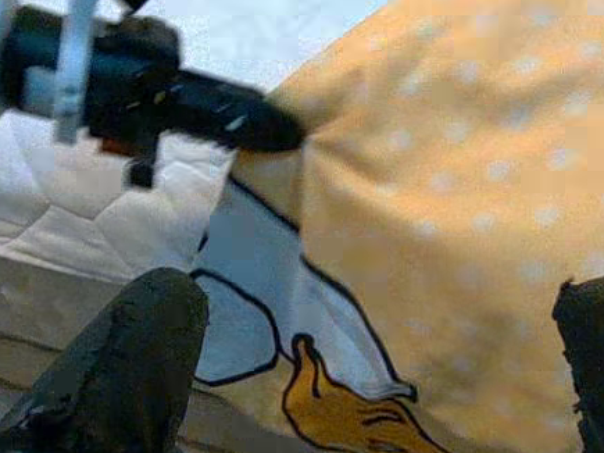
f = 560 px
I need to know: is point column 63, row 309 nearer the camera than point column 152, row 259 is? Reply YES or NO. NO.
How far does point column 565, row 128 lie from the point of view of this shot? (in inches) 9.4 inches.
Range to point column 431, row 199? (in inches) 10.2 inches.
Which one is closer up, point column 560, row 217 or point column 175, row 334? Point column 175, row 334.
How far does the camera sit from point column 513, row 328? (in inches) 9.2 inches.
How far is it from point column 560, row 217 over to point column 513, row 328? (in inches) 2.0 inches.
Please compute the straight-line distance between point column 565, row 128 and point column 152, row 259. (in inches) 11.3 inches.
